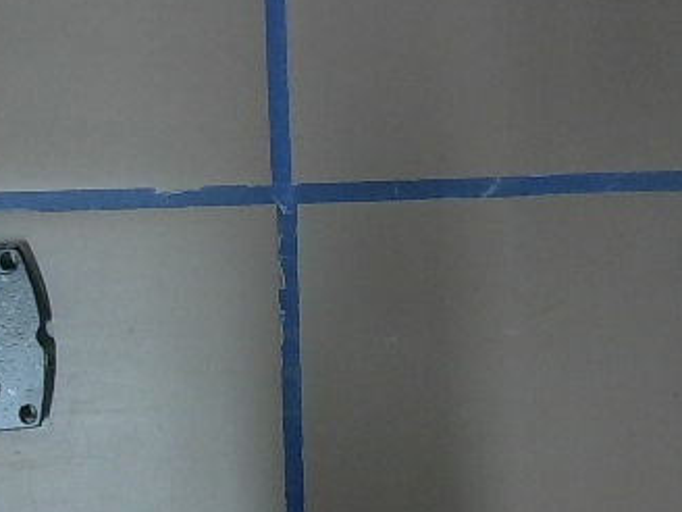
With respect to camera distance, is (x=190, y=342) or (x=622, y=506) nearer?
(x=190, y=342)

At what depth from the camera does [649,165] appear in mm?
498

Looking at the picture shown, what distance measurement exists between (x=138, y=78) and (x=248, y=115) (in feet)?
0.18

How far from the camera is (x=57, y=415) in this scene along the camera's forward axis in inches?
18.40

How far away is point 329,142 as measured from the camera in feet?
1.57

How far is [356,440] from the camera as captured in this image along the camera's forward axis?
0.49m

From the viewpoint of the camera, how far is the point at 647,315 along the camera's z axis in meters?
0.50

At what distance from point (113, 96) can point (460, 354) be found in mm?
214

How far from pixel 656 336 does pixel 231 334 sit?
8.51 inches

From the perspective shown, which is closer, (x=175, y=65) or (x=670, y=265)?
(x=175, y=65)

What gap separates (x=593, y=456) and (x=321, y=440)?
14.1cm

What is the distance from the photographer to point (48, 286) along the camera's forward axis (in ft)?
1.52

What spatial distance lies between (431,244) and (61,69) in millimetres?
199

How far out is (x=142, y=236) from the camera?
0.47 m

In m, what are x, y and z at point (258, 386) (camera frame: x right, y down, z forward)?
(-0.041, 0.065, 0.479)

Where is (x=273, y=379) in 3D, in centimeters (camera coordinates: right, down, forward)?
(-3.4, 6.2, 48.0)

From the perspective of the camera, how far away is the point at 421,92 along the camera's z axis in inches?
19.00

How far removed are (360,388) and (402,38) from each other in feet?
0.57

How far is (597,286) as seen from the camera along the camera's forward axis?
0.50 metres

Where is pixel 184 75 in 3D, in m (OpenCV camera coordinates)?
(-0.076, -0.087, 0.468)

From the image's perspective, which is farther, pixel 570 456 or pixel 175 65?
pixel 570 456
